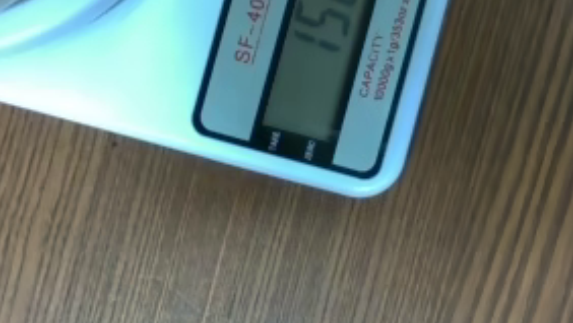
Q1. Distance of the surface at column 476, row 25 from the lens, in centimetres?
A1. 20.4

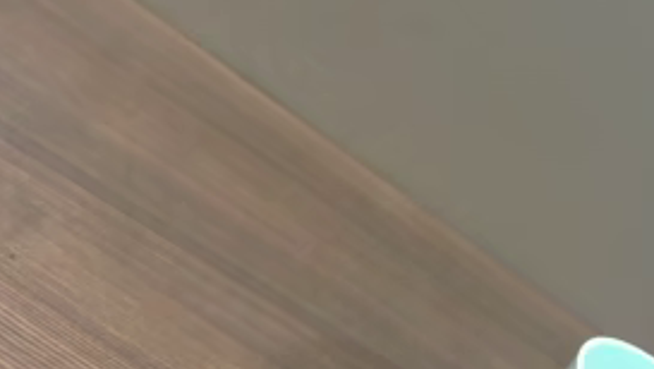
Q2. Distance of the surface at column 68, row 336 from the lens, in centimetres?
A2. 31.6

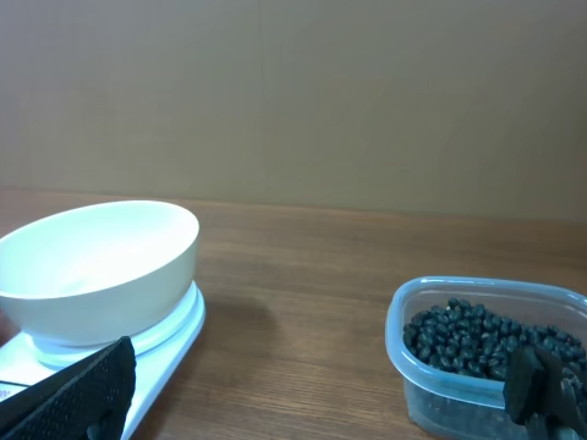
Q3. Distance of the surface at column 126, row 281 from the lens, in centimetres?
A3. 28.7

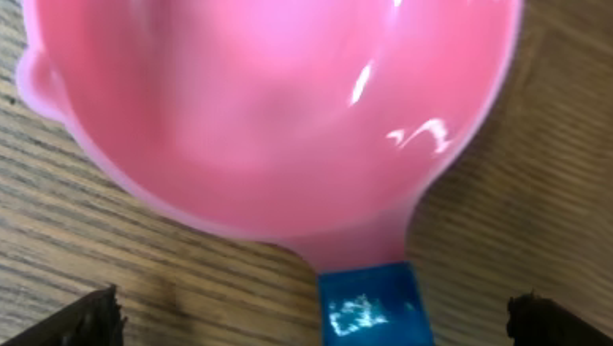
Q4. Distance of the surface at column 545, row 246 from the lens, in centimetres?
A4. 13.0

